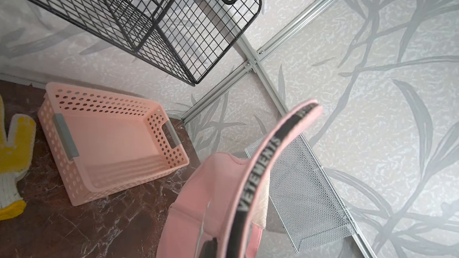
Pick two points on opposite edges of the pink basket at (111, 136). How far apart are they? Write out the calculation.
Actual span ≈ 30.2 cm
Edge pixels: (51, 150), (162, 108)
Span in the image = √((162 − 51)² + (150 − 108)²) = 119 px
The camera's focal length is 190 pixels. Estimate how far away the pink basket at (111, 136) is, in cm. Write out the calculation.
Distance = focal length × actual span / span in the image = 190 × 30.2 / 119 = 48.2 cm
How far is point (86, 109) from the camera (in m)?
0.440
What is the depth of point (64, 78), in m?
0.450
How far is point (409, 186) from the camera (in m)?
0.553
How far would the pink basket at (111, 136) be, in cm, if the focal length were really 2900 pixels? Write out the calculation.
Distance = focal length × actual span / span in the image = 2900 × 30.2 / 119 = 736.0 cm
